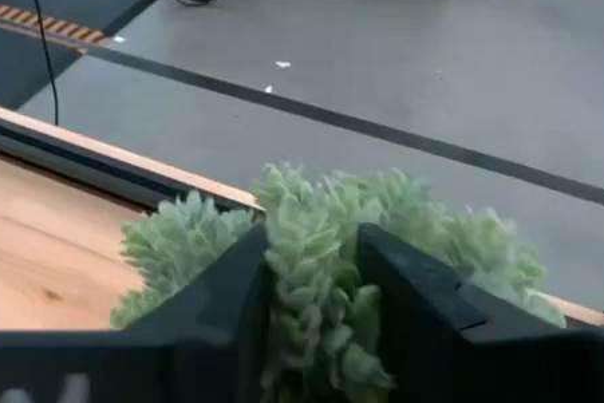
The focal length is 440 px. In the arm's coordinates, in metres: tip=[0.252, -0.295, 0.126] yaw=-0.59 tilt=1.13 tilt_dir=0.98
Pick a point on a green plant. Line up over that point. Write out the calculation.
Green plant: pixel (315, 249)
Going straight down, the gripper lands at: (320, 238)
Gap right in the picture ≈ -0.002 m
Gap up in the picture ≈ -0.009 m
Picture right, in the arm's axes = (cos(yaw), sin(yaw)) = (cos(-0.59), sin(-0.59)) = (0.831, -0.556)
Picture up, in the arm's axes = (-sin(yaw), cos(yaw)) = (0.556, 0.831)
Move = gap right × picture right + gap up × picture up = -0.002 × (0.831, -0.556) + (-0.009) × (0.556, 0.831) = (-0.007, -0.006) m
New position = tip + move = (0.252, -0.295) + (-0.007, -0.006) = (0.245, -0.301) m
Distance to move = √((-0.007)² + (-0.006)²) = 0.009 m
Already lined up (within 0.02 m)? 0.009 < 0.02, so yes
